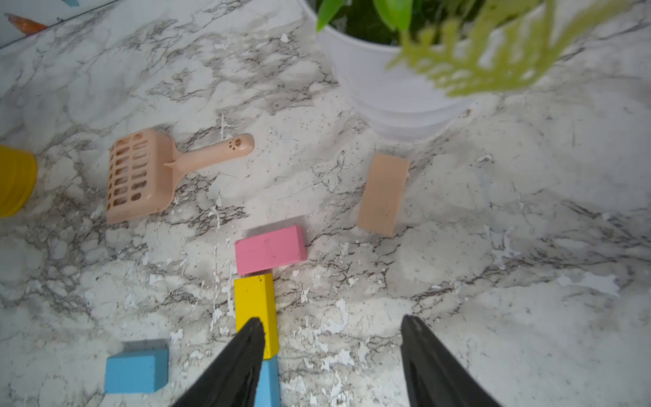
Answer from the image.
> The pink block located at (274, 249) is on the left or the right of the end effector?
left
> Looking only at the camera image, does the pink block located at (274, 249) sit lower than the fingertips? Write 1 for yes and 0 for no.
0
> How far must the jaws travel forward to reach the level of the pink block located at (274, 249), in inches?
3.7
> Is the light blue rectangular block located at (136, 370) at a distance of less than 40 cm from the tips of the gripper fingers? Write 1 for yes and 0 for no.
1
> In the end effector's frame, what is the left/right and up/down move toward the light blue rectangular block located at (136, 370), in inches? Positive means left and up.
(+6.9, -5.2)
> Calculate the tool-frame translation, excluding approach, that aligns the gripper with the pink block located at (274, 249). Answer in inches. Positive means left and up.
(+1.8, -1.3)
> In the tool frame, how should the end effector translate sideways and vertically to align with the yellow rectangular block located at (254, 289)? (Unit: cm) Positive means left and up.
(+6.2, -5.9)
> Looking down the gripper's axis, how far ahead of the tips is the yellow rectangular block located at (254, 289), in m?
0.078
